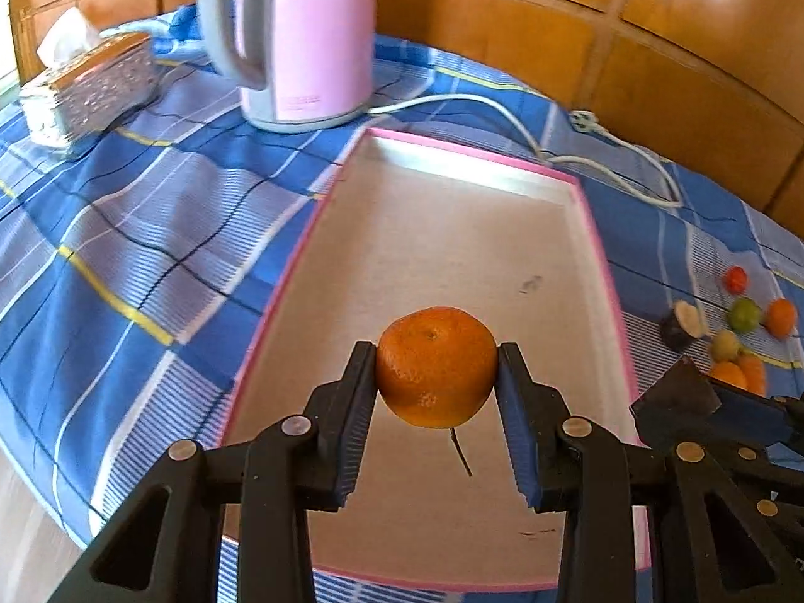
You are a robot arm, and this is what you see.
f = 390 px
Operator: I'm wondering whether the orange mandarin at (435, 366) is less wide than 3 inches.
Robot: Yes
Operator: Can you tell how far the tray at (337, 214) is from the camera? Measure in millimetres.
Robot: 252 millimetres
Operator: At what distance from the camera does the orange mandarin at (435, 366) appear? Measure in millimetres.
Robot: 106 millimetres
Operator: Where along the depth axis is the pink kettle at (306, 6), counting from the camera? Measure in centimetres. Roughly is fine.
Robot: 27 centimetres
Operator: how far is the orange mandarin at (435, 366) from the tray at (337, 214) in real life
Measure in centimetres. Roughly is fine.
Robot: 17 centimetres
